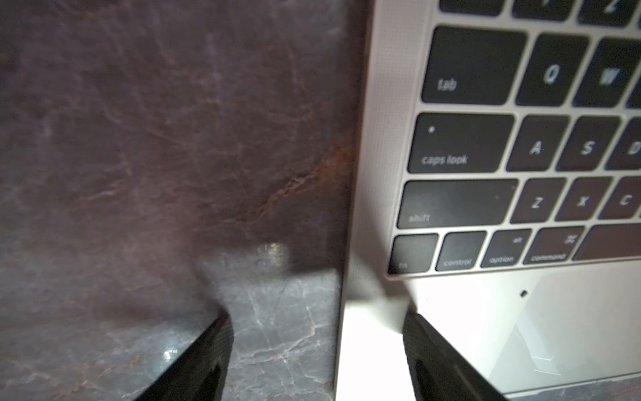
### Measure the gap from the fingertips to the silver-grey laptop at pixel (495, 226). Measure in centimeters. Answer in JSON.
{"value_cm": 7.7}

